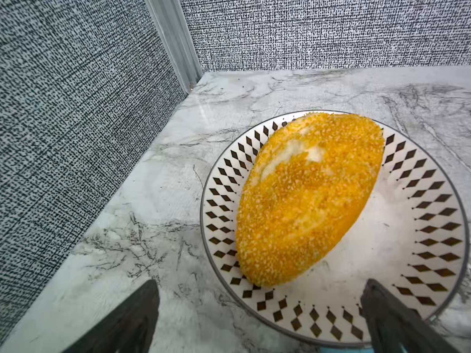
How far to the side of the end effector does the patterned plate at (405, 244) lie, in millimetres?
116 mm to the right

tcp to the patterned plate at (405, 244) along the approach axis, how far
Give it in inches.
2.3 in

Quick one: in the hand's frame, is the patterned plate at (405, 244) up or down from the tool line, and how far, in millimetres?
33 mm down

